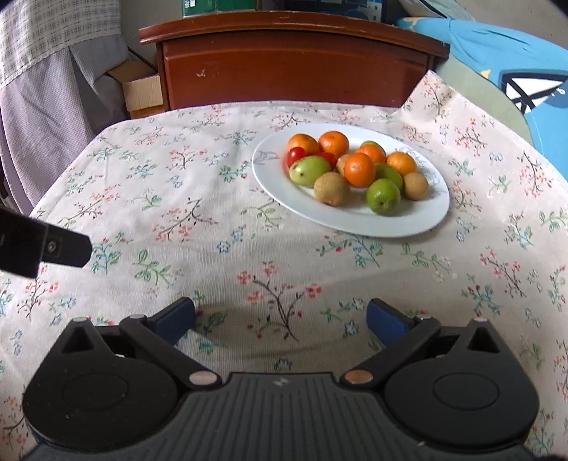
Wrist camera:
- the fruit @ column 355, row 171 z distance from camera: 205 mm
- the fruit @ column 355, row 171 measured width: 28 mm
- viewer distance to the plate @ column 284, row 198: 210 mm
